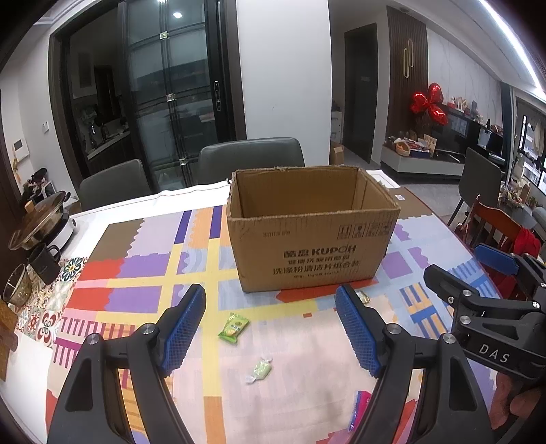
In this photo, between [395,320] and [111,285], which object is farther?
[111,285]

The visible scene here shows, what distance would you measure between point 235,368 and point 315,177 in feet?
1.106

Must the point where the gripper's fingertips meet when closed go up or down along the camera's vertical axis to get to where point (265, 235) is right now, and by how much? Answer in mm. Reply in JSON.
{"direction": "up", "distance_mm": 30}

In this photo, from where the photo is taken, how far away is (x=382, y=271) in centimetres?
35.4

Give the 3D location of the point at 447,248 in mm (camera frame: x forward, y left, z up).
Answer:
(375, -431, -40)

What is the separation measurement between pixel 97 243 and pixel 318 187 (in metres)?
0.623

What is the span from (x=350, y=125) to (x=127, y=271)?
3696 mm

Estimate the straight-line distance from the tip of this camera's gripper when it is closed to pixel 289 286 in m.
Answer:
0.211

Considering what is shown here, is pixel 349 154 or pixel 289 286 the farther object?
pixel 349 154

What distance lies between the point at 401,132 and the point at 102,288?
9.636 feet

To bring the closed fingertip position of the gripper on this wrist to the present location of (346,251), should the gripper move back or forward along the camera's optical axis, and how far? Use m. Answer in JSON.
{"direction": "forward", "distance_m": 0.154}

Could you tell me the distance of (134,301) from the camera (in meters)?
0.324

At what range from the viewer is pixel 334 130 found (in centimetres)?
326.4

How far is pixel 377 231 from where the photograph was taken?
0.863 feet

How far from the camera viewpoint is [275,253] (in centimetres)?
27.8

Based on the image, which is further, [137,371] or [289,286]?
[289,286]

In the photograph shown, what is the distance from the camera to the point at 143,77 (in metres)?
0.954

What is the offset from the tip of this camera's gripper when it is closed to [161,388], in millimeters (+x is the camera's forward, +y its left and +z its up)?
(-84, 35, -15)

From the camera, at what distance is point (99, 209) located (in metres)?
0.635

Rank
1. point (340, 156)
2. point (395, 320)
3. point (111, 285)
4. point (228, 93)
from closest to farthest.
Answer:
1. point (395, 320)
2. point (111, 285)
3. point (228, 93)
4. point (340, 156)

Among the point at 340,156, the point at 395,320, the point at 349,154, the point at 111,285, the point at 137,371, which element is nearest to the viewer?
the point at 137,371

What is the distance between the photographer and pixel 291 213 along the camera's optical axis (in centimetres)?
41.2

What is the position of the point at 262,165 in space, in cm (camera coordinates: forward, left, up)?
(70.7, 2.8, 23.3)

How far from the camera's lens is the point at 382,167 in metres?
2.354

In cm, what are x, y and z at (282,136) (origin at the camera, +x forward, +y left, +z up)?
(132.6, -7.9, 65.6)

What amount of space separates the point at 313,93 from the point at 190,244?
1.275 meters

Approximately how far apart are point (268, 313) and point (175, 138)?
148.6 centimetres
